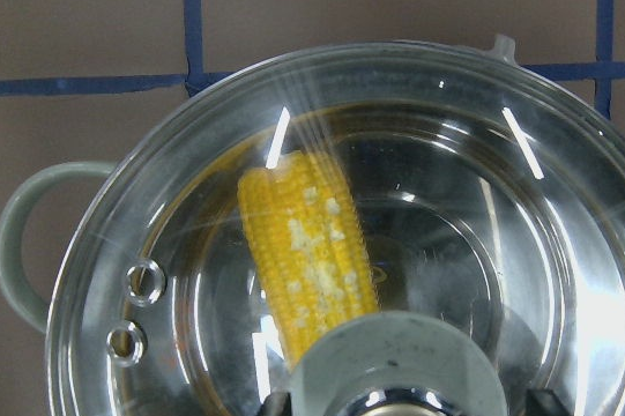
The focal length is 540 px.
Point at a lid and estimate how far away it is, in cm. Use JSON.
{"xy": [550, 244], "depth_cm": 23.3}
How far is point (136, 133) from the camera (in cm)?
31.4
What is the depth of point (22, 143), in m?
0.313
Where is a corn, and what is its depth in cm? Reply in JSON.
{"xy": [305, 244], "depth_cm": 23.1}
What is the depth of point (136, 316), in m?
0.209
